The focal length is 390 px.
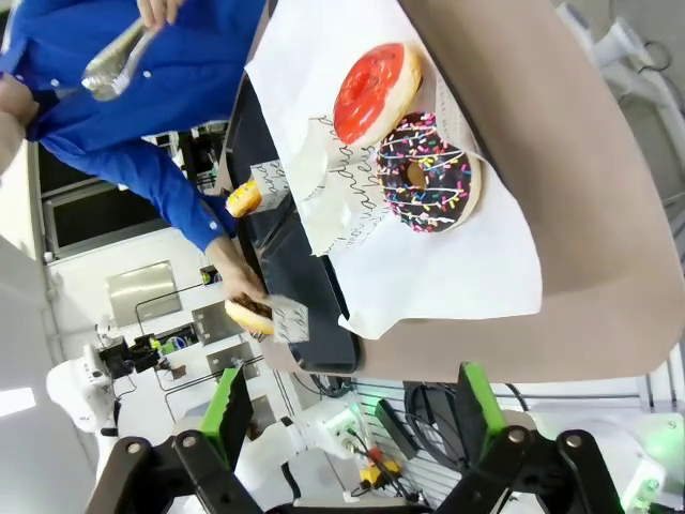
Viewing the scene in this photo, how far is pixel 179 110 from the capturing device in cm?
72.1

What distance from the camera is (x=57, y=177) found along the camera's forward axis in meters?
2.891

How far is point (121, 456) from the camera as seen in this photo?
0.263 ft

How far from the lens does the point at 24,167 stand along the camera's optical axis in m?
2.260

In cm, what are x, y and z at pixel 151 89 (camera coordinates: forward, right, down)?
(64.4, -37.7, -34.4)

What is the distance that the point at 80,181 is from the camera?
3004mm

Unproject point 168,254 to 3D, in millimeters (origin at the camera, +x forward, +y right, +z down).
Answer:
(3338, -1614, -96)

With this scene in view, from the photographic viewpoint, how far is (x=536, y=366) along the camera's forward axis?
28.1 cm

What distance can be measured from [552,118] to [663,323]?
14.8cm

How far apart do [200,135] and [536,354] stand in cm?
308.7

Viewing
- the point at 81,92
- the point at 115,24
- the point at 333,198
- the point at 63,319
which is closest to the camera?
the point at 333,198

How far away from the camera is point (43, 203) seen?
2826 millimetres

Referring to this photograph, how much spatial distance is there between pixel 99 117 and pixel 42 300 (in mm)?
2906

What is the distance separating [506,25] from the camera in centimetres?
21.5

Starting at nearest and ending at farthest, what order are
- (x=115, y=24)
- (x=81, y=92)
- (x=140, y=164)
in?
(x=115, y=24) → (x=81, y=92) → (x=140, y=164)

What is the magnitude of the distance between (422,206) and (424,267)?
0.066m

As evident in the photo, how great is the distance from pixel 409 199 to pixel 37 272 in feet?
11.765

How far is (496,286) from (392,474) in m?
0.835

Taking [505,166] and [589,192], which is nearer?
[589,192]

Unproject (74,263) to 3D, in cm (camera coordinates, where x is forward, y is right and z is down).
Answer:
(293.8, -244.7, -0.7)

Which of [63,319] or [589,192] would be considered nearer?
[589,192]

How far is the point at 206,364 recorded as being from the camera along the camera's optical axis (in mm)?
3257

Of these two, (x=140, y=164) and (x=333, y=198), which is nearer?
(x=333, y=198)
